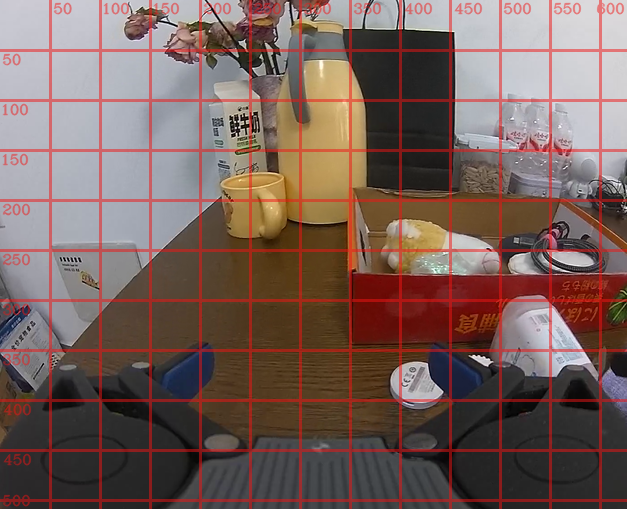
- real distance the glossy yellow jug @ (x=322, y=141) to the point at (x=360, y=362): 32.4 cm.
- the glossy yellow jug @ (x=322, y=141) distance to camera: 46.5 cm.
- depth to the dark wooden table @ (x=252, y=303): 34.4 cm.
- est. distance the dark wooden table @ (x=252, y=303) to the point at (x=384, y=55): 49.2 cm.
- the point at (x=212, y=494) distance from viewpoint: 4.4 cm.
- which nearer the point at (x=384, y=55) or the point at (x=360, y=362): The point at (x=360, y=362).
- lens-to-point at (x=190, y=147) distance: 76.3 cm.
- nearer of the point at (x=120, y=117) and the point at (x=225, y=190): The point at (x=225, y=190).
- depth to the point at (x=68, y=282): 103.1 cm.
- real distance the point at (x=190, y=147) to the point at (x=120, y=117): 23.8 cm.
